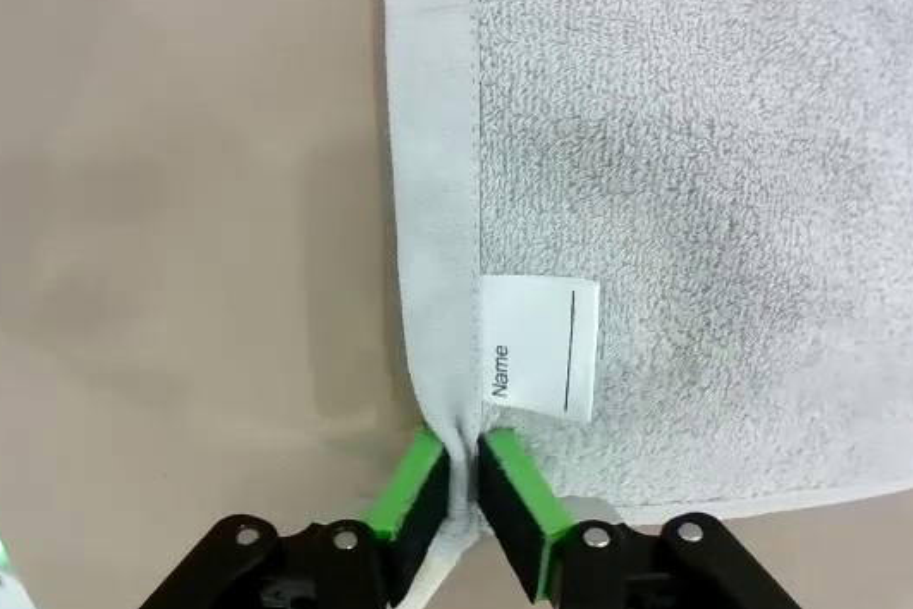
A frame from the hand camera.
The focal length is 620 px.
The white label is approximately 2.6 cm in width.
